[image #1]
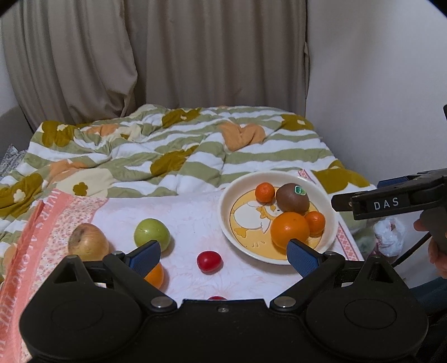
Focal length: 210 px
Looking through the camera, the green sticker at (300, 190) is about 13.2 inches away.
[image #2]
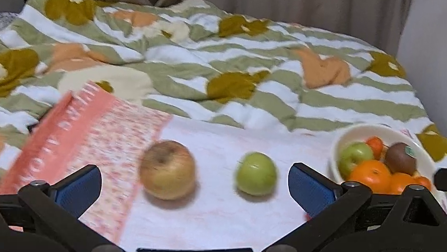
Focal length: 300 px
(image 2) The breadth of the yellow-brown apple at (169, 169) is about 2.7 inches.
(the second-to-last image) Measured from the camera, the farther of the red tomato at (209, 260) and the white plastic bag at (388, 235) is the white plastic bag.
